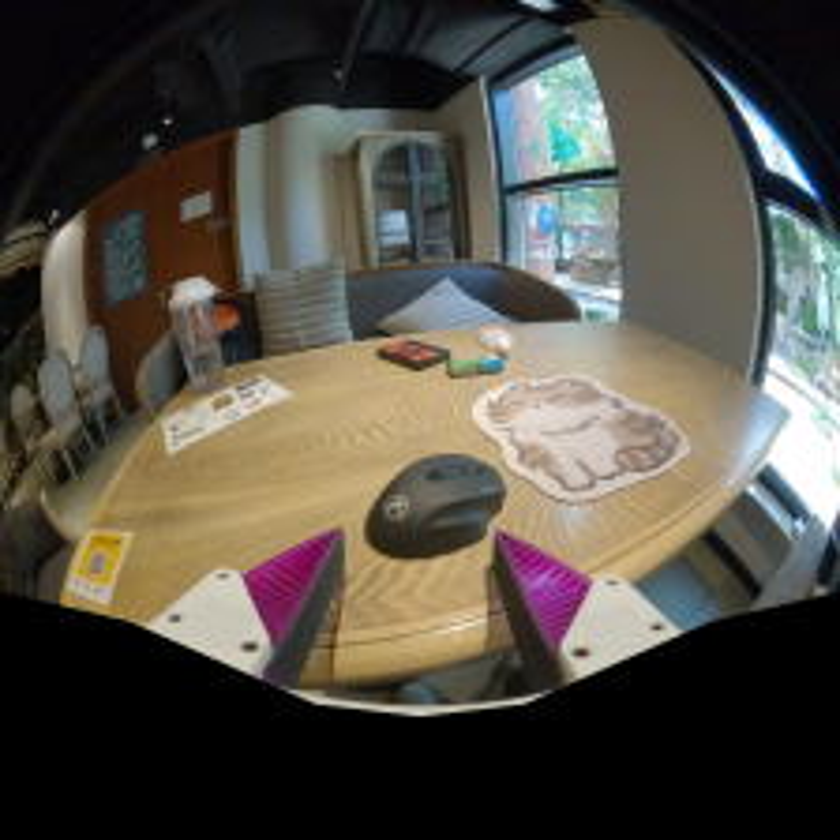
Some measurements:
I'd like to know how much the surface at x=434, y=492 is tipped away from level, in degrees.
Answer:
10
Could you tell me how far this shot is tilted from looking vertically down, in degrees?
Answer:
60
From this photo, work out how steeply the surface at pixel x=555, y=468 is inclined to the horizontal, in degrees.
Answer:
2
